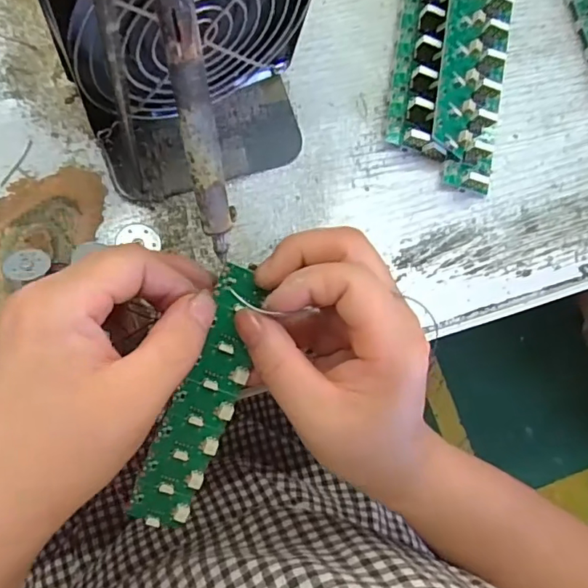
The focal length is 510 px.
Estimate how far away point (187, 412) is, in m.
0.244
